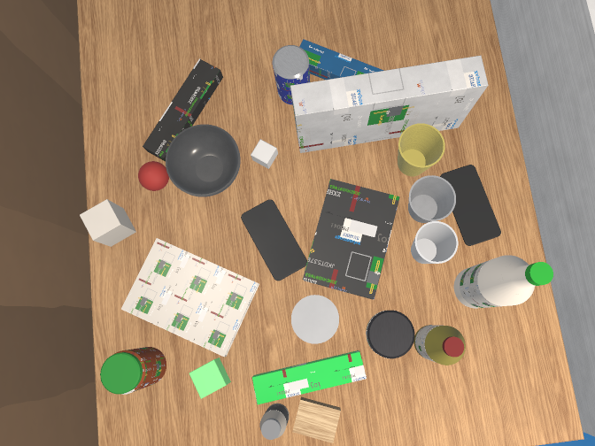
depth of the can seen at (390, 334): 91.1 cm
distance camera to the point at (229, 103): 104.3 cm
camera-to-coaster seen at (314, 319) distance: 95.3 cm
lens-to-point at (243, 406) distance: 93.4 cm
range to the book seen at (190, 297): 95.4 cm
real distance the can seen at (390, 334) to the book seen at (190, 297): 36.7 cm
